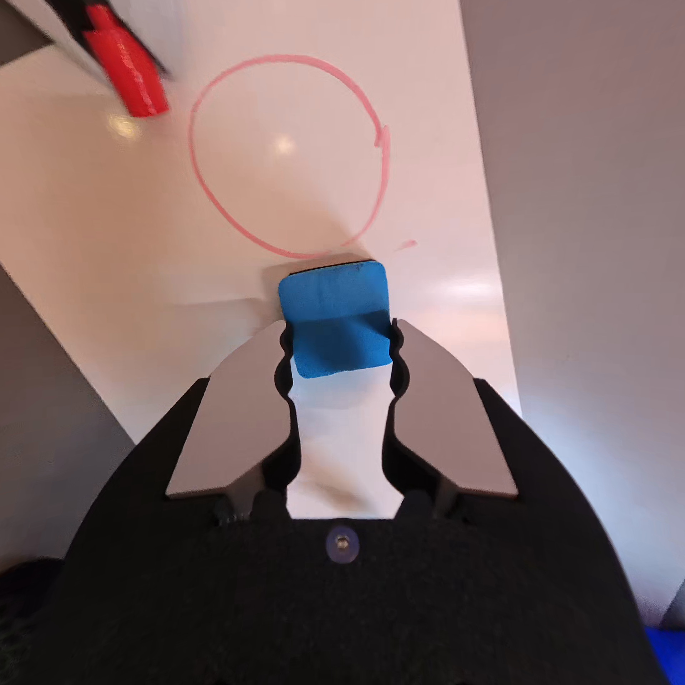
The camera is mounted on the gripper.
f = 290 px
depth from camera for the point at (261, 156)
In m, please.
0.130 meters.
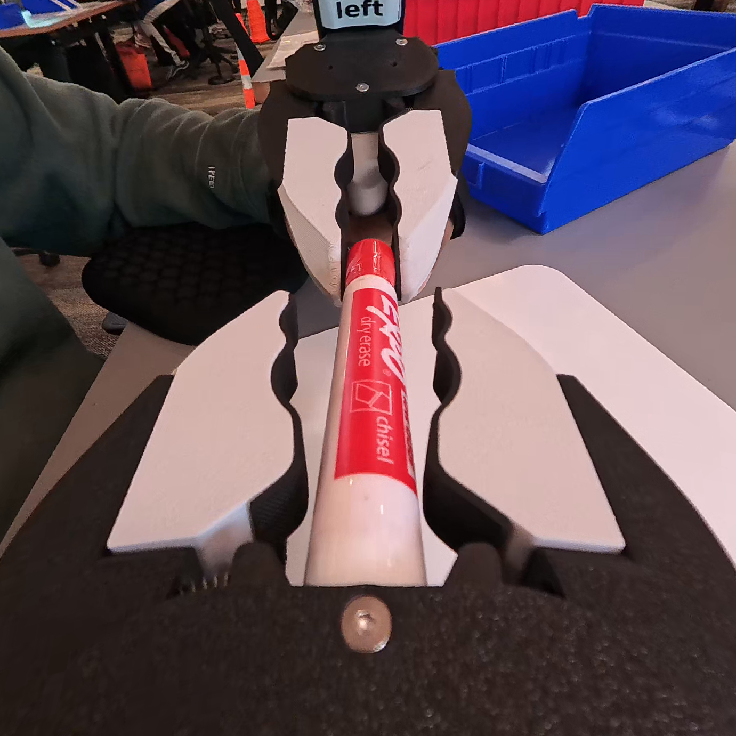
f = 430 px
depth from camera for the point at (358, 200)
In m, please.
0.214 meters.
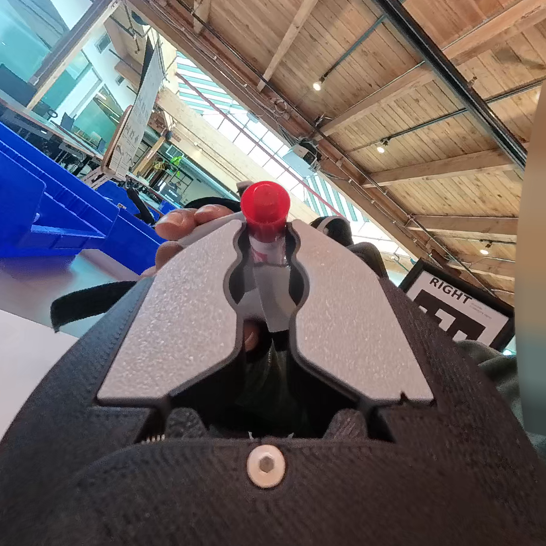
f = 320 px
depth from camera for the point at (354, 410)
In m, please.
0.064 meters.
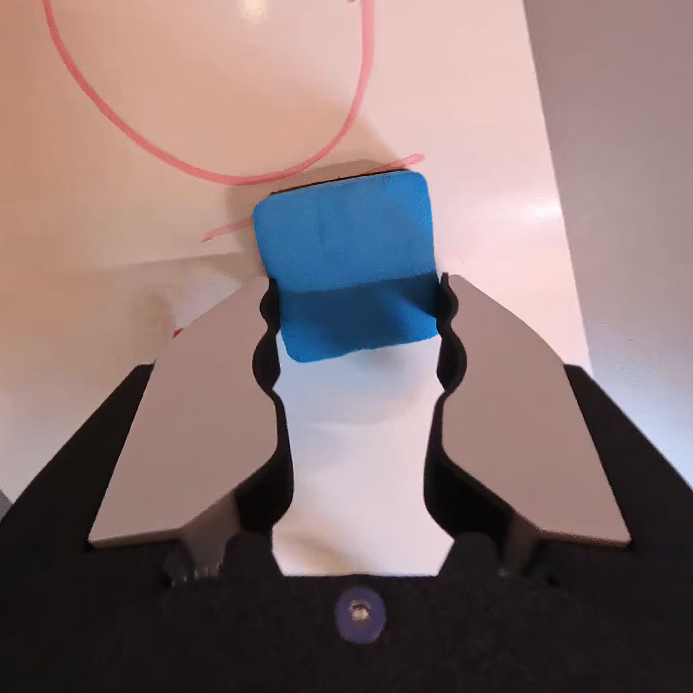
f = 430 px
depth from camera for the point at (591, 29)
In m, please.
0.117 meters.
